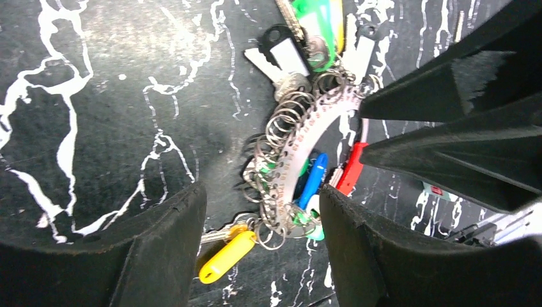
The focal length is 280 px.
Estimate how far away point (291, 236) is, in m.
0.221
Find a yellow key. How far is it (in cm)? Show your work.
Location: (222, 261)
Opposite edges: (200, 281), (254, 233)
Apparent span = √((254 - 200)² + (281 - 233)²) = 72 px
Actual span ≈ 4.9 cm
Distance = focal length × actual span / apparent span = 280 × 4.9 / 72 = 19.1 cm
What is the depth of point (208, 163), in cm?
17.8
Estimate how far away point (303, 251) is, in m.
0.245
